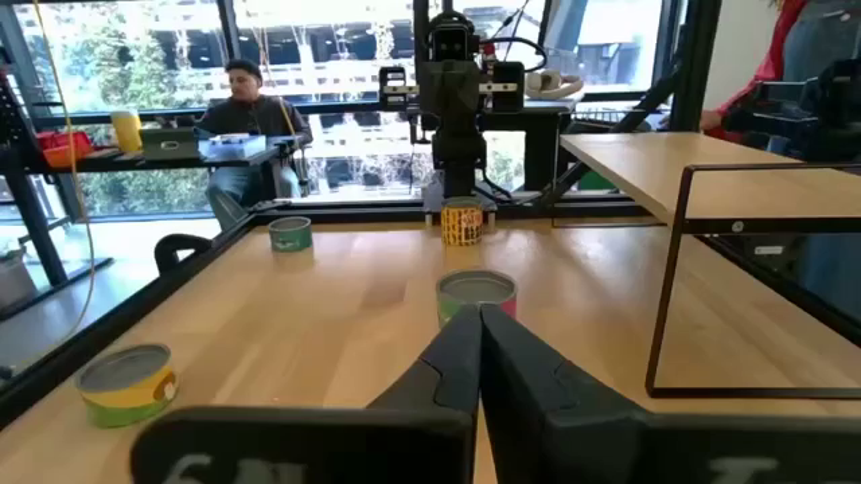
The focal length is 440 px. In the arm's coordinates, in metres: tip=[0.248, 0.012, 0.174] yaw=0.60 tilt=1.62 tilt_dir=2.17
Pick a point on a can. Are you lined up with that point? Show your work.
Can: pixel (127, 383)
Where the gripper would land if it went straight down: below the image
Offset right in the image ≈ -0.247 m
Offset up in the image ≈ 0.184 m
Image right, in the arm's axes = (cos(yaw), sin(yaw)) = (cos(0.60), sin(0.60)) = (0.825, 0.565)
Image up, in the arm's axes = (-sin(yaw), cos(yaw)) = (-0.565, 0.825)
Move = offset right × image right + offset up × image up = -0.247 × (0.825, 0.565) + 0.184 × (-0.565, 0.825) = (-0.308, 0.012) m
New position = tip + move = (0.248, 0.012) + (-0.308, 0.012) = (-0.060, 0.024) m
Length of the move = √((-0.308)² + 0.012²) = 0.308 m
Lined up (within 0.02 m)? 0.308 ≥ 0.02, so no
